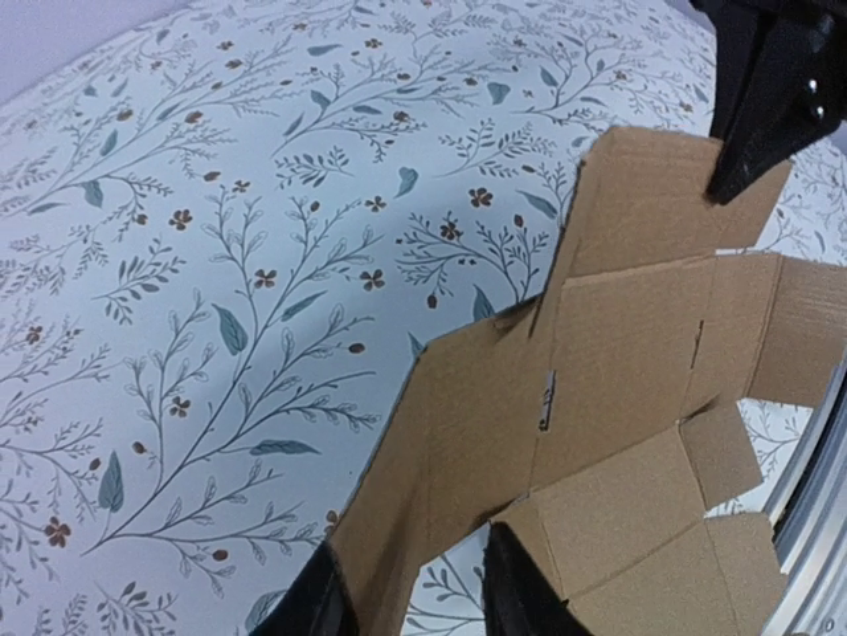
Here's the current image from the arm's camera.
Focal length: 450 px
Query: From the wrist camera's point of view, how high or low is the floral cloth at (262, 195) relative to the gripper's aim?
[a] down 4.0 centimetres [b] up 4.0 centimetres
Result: b
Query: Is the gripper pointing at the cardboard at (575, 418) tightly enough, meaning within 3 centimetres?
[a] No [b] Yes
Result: a
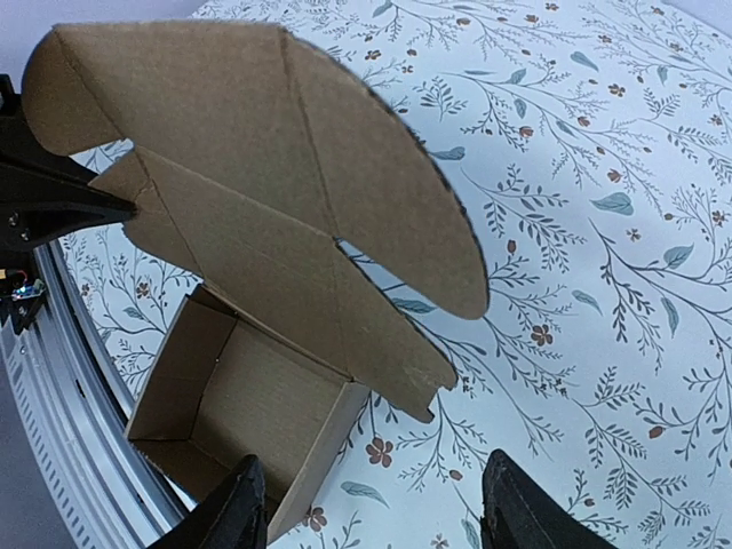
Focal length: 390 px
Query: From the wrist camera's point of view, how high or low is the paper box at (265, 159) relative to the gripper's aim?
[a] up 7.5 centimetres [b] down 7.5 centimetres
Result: a
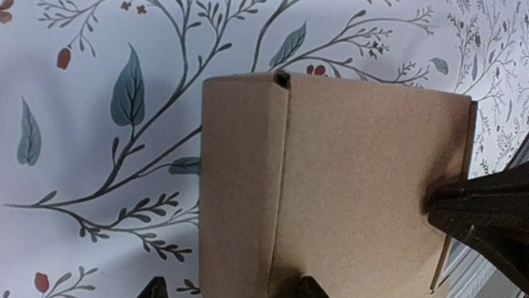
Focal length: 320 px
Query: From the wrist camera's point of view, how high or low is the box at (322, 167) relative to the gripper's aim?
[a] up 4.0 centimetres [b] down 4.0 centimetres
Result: a
